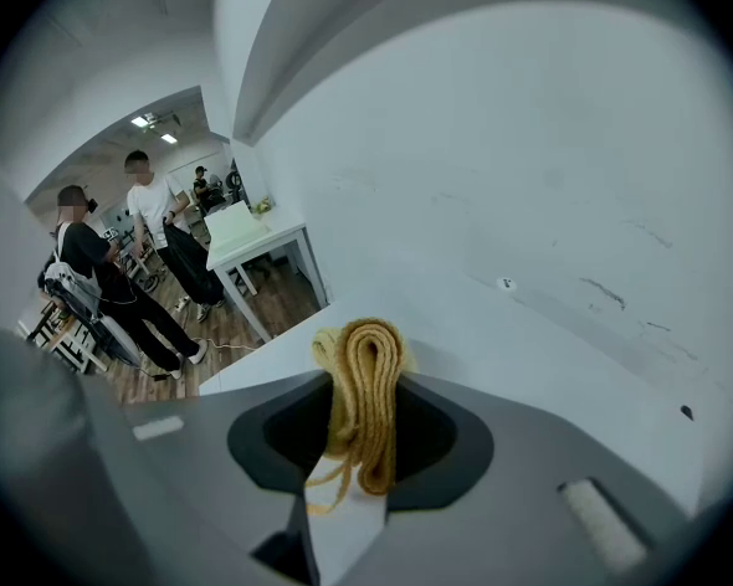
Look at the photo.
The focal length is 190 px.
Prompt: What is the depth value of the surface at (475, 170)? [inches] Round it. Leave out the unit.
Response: 9

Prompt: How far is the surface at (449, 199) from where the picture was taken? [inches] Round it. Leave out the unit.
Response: 12

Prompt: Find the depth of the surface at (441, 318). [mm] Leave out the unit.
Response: 164

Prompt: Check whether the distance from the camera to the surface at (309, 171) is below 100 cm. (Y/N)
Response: Y

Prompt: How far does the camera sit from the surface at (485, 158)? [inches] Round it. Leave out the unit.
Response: 8

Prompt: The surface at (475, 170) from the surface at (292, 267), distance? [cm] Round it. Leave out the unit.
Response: 203

